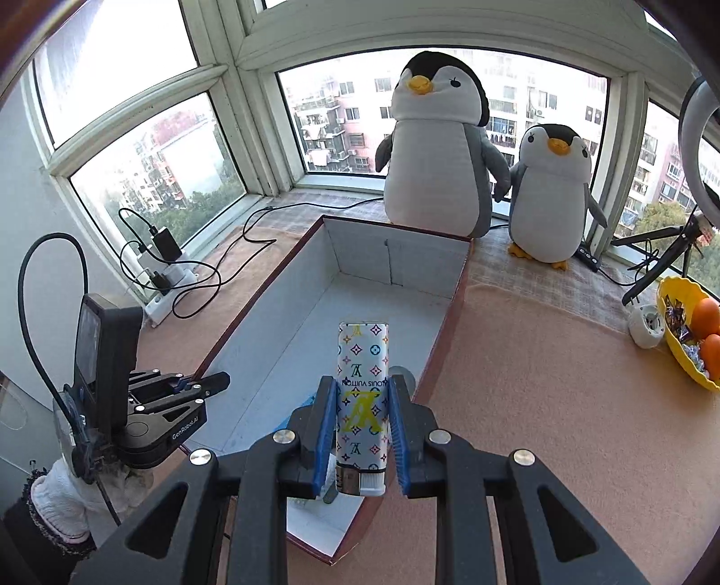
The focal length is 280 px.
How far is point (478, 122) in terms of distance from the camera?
0.946 ft

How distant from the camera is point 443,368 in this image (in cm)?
29.7

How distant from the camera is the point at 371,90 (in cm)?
40.6

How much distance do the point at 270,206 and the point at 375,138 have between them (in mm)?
295

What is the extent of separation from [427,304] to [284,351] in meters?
0.194

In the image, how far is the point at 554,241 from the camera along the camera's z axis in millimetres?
324

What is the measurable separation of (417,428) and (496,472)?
1.15 inches

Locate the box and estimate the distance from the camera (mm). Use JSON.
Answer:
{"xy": [360, 257], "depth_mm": 370}

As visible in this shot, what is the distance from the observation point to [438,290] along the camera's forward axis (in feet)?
1.159

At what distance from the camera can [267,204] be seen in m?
0.621

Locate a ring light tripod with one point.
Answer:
(669, 254)

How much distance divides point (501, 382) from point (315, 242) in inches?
10.95

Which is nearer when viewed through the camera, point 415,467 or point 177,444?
point 415,467

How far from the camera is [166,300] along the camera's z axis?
0.430m

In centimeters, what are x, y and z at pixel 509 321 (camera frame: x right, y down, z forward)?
(18.8, 1.2, 31.7)

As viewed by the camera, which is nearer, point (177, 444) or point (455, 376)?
point (177, 444)

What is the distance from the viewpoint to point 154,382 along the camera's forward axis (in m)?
0.193

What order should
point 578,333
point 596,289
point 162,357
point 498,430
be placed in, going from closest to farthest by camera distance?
1. point 498,430
2. point 578,333
3. point 596,289
4. point 162,357

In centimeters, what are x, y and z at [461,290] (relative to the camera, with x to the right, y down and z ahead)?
(9.8, -2.2, 26.1)
